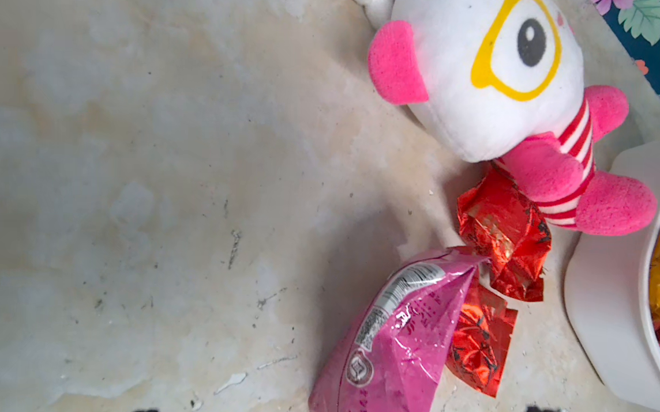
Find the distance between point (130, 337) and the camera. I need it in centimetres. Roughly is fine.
about 16 centimetres

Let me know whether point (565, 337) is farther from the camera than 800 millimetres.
no

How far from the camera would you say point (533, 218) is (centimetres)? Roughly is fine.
about 24 centimetres

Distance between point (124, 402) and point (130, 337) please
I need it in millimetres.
about 23 millimetres

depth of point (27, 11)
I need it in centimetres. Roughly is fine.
about 15 centimetres

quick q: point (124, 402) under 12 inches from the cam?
yes

